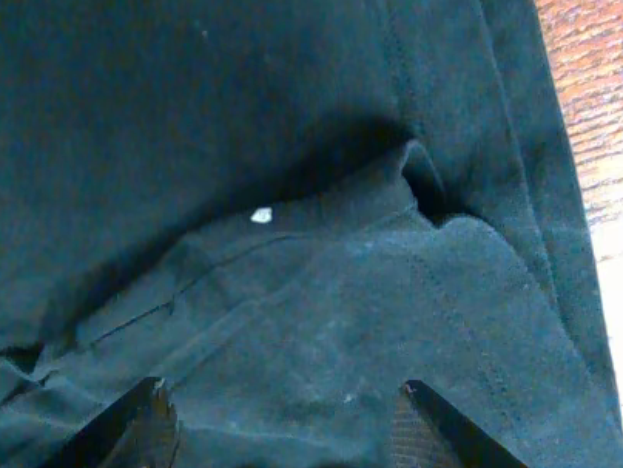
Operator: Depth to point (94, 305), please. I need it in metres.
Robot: 0.185 m
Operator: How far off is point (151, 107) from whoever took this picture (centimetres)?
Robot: 15.3 cm
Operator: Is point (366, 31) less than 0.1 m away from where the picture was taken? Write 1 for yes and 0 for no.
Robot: 0
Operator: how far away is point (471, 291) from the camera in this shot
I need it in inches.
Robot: 5.5 in
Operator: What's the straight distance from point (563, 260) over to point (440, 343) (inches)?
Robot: 1.6 in
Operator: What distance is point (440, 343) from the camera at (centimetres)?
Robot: 14.6 cm
